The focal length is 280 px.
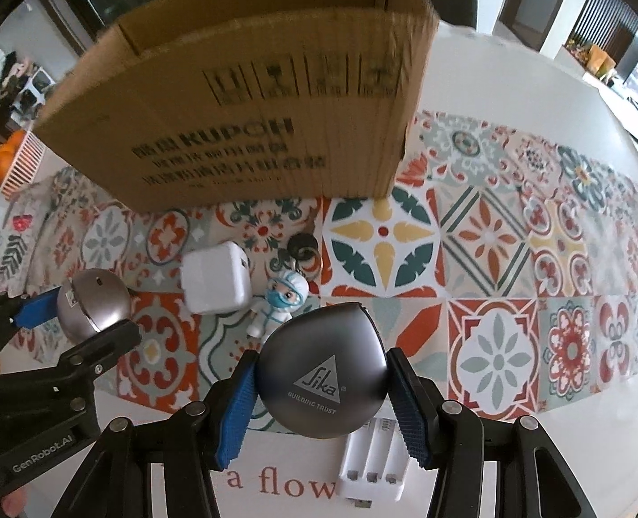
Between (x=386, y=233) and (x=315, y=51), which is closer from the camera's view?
(x=315, y=51)

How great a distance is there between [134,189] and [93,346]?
0.14 meters

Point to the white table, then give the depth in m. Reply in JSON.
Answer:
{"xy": [518, 88], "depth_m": 0.258}

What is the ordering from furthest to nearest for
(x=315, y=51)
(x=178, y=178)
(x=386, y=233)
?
(x=386, y=233) > (x=178, y=178) > (x=315, y=51)

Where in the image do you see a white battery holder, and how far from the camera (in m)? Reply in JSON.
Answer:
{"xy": [373, 465], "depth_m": 0.146}

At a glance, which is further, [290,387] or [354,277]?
[354,277]

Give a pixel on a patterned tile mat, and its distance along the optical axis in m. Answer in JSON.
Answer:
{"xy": [496, 262], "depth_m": 0.188}

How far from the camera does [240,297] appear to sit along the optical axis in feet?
0.56

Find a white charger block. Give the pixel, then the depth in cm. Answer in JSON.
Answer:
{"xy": [215, 283], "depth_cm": 17.1}

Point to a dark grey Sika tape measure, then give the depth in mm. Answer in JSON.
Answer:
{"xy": [322, 371], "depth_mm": 91}

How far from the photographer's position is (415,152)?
22.4 cm

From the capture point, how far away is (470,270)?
0.619 feet

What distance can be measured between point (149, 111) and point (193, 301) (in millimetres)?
122

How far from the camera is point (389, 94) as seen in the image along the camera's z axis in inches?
4.21

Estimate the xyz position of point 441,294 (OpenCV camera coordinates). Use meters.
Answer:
(0.089, 0.025, 0.185)

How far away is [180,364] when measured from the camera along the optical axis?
0.603 feet

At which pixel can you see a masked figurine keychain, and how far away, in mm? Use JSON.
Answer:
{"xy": [280, 302], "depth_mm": 168}

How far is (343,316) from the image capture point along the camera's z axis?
10.0 cm

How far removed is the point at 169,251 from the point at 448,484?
24.0cm

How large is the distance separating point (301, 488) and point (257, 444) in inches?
1.87

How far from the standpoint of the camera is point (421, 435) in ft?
0.20

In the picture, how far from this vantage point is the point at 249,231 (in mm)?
212

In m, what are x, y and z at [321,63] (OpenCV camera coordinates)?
(0.001, -0.081, 0.092)
